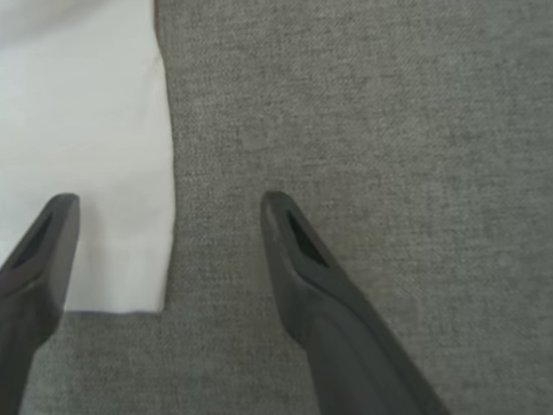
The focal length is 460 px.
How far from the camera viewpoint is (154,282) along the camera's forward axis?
0.12m

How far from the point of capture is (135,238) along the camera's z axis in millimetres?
117

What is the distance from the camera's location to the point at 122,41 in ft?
0.37

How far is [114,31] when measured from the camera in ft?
0.37

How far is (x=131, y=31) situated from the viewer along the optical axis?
0.11 metres

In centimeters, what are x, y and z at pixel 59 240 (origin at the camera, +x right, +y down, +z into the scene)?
(-4.2, 0.7, 8.4)

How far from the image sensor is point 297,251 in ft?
0.30

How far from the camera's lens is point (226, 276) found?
0.372ft

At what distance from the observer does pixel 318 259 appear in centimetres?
9.1

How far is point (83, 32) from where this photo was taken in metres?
0.11

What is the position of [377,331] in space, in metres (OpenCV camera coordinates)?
(0.015, 0.019, 0.078)
